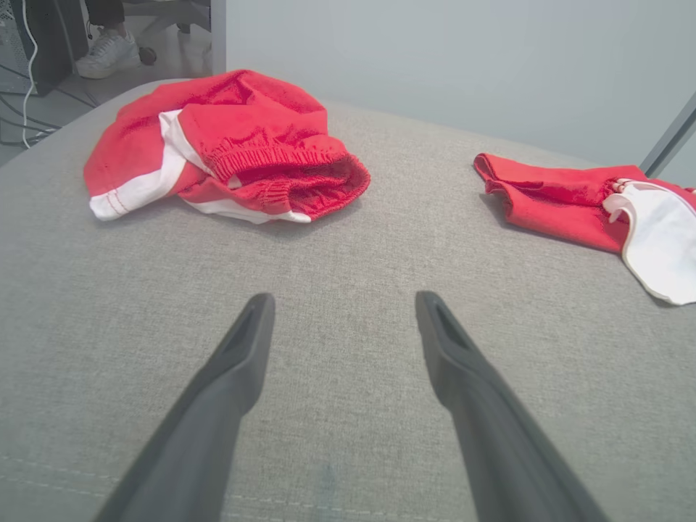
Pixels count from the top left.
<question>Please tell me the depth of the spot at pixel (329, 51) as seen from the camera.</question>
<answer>About 28 in.</answer>
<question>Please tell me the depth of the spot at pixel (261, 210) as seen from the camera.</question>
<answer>About 9 in.</answer>
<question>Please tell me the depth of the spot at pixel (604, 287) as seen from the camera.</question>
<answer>About 10 in.</answer>
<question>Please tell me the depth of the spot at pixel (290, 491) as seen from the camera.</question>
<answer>About 6 in.</answer>
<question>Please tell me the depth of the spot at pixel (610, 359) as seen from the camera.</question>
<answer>About 9 in.</answer>
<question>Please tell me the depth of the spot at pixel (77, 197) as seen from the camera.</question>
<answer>About 9 in.</answer>
